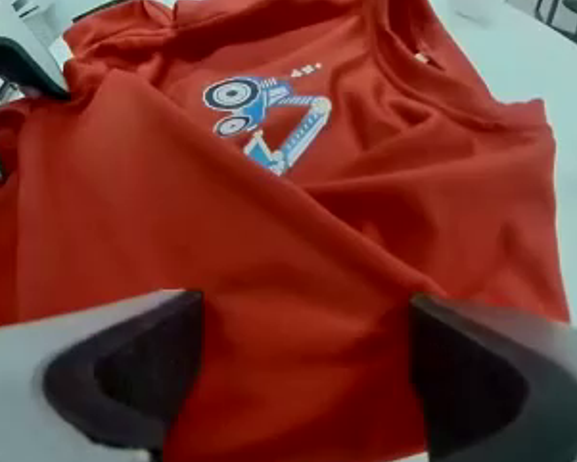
| distance from camera to the spot at (x=217, y=399) (centimeters) | 9.9 |
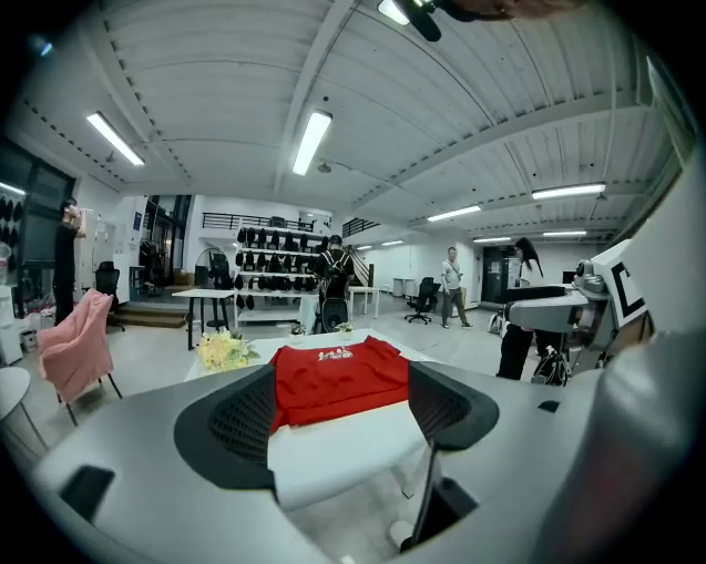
| distance from camera to the spot at (x=410, y=424) (centimeters) | 27.5 |
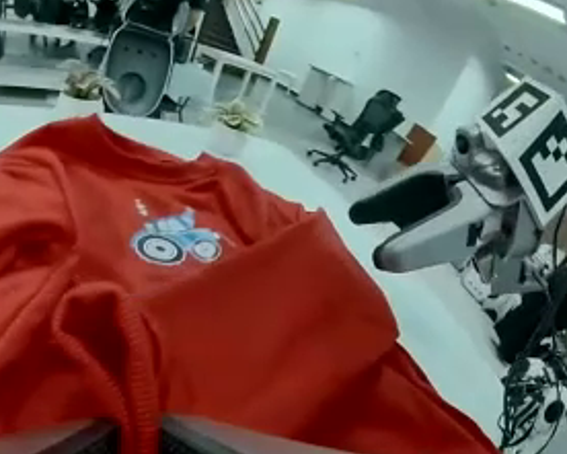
| distance from camera to the spot at (x=319, y=97) (centimeters) | 603.3 |
